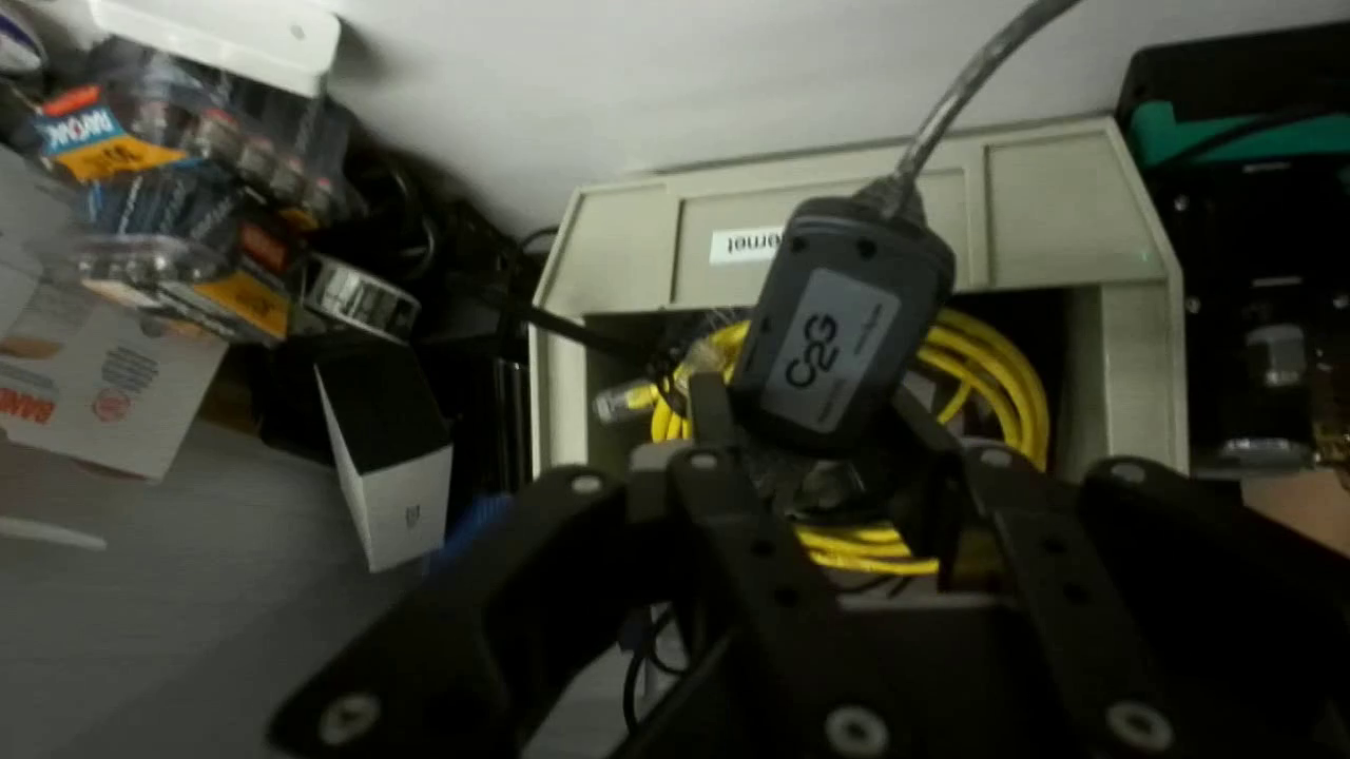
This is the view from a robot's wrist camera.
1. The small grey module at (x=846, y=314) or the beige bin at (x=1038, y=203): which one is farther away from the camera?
the beige bin
